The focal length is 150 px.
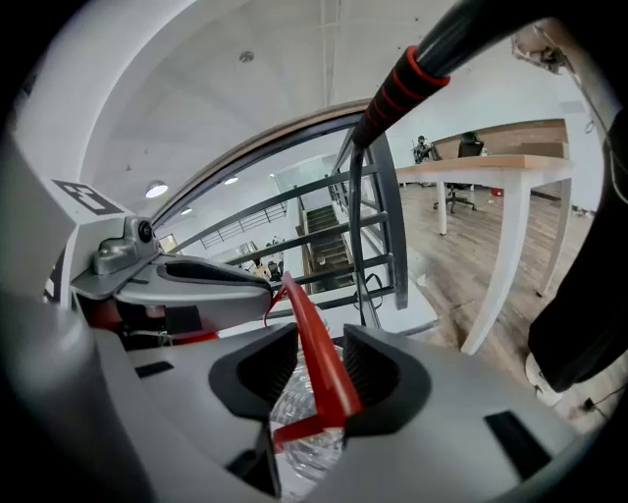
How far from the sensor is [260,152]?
45.0 centimetres

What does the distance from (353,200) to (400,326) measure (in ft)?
2.19

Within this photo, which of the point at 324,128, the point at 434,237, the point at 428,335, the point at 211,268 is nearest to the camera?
the point at 211,268

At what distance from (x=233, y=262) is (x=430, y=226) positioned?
2.16 metres

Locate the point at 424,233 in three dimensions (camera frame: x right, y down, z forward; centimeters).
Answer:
(129.6, -23.3, 155.1)

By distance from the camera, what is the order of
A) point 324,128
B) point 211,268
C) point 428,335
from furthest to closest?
1. point 428,335
2. point 324,128
3. point 211,268

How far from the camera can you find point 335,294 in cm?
101.5

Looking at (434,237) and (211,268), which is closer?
(211,268)

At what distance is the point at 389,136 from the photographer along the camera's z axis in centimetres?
447.1

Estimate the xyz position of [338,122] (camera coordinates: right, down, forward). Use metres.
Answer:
(0.071, -0.433, 0.397)

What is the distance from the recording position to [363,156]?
0.26 metres

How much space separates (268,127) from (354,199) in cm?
40.8

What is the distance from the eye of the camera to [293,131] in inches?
16.20

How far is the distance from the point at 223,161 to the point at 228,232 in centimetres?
783.5

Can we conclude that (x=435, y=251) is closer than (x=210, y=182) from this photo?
No

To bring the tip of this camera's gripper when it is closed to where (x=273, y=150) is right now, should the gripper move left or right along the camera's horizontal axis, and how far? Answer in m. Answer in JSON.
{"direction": "left", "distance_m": 0.146}

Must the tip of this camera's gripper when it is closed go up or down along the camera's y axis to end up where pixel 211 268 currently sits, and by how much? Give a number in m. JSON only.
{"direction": "up", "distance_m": 0.038}

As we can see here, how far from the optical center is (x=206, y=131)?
354 mm

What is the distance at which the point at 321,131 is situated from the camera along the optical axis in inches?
16.47

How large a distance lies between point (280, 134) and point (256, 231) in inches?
285.05

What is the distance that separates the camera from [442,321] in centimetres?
62.5

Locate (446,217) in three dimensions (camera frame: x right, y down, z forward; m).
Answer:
(1.853, -0.499, 1.682)

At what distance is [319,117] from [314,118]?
0.64 inches

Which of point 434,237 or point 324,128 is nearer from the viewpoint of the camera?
point 324,128

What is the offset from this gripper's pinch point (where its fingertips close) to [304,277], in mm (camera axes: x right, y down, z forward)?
(-48, 61, 566)

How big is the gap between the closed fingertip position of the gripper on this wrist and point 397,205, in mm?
551

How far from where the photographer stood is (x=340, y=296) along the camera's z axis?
38.27 inches
